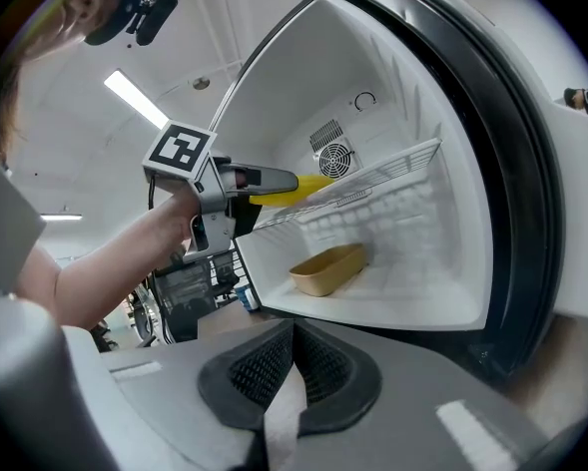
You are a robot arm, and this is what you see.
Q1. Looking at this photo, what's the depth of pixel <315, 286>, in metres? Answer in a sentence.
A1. The depth is 0.26 m.

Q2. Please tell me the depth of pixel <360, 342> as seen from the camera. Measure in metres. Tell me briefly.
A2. Roughly 0.07 m from the viewpoint.

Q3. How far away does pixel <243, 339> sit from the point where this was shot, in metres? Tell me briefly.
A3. Roughly 0.07 m.

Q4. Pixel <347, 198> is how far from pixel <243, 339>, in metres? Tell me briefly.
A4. approx 0.36 m

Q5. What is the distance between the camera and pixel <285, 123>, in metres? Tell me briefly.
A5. Around 0.34 m.

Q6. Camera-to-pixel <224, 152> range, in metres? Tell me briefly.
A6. Somewhere near 0.34 m.

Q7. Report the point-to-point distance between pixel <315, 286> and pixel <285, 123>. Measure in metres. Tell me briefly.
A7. 0.40 m

